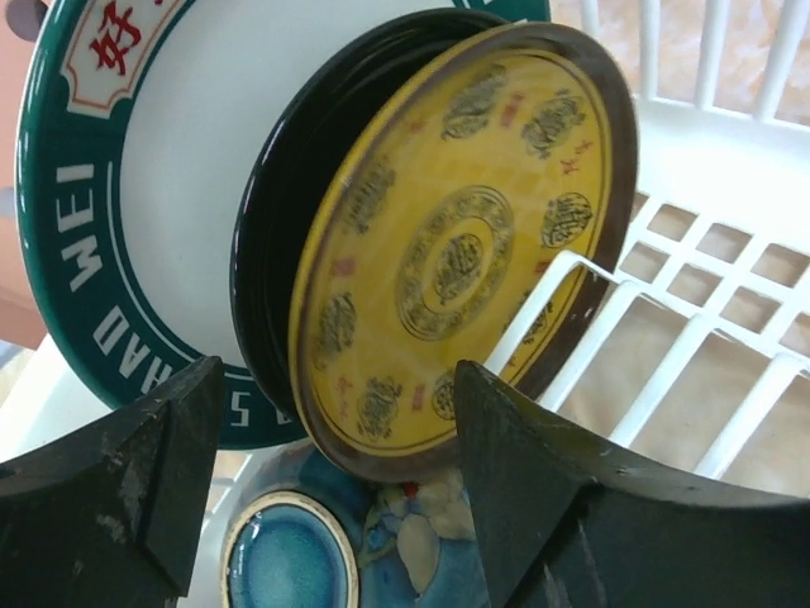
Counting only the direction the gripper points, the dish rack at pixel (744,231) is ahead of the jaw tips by 7.5cm.
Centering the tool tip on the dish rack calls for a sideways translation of 15.9cm to the right.
